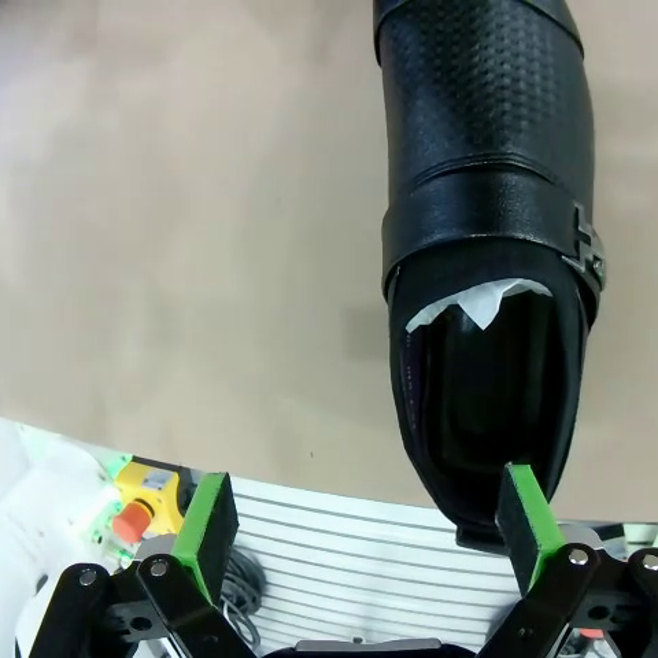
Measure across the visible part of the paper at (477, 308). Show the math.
Real span ≈ 1.2 cm
Edges: (469, 287), (485, 328)
Span in pixels = √((485 − 469)² + (328 − 287)²) = 44 px
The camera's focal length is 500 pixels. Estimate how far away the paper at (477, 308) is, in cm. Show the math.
Depth = focal length × real span / span in pixels = 500 × 1.2 / 44 = 13.6 cm
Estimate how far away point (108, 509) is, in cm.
54.9
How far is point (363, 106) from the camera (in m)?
0.21
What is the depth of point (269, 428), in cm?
30.2
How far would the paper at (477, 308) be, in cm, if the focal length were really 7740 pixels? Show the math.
Depth = focal length × real span / span in pixels = 7740 × 1.2 / 44 = 211.1 cm
